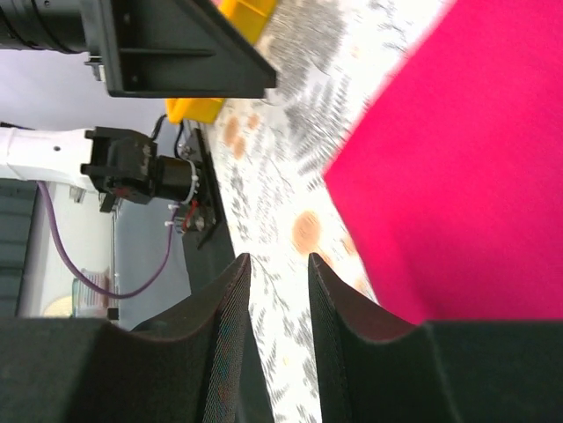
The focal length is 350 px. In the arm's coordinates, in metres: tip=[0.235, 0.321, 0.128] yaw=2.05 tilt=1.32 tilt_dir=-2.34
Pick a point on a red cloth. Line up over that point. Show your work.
Red cloth: pixel (444, 182)
Spot straight below the gripper: (400, 275)
Offset right in the image: about 0.034 m
Offset up in the image: about 0.048 m
Image right, in the arm's axes = (cos(yaw), sin(yaw)) = (cos(2.05), sin(2.05)) = (-0.461, 0.887)
Image up, in the arm's axes = (-sin(yaw), cos(yaw)) = (-0.887, -0.461)
Move = offset right * image right + offset up * image up = 0.034 * (-0.461, 0.887) + 0.048 * (-0.887, -0.461) = (-0.058, 0.008) m
Goal = tip + move = (0.235, 0.321) + (-0.058, 0.008) = (0.177, 0.329) m
Length of the move = sqrt((-0.058)^2 + 0.008^2) = 0.059 m
Lined up before moving (within 0.02 m)? 0.059 >= 0.02, so no
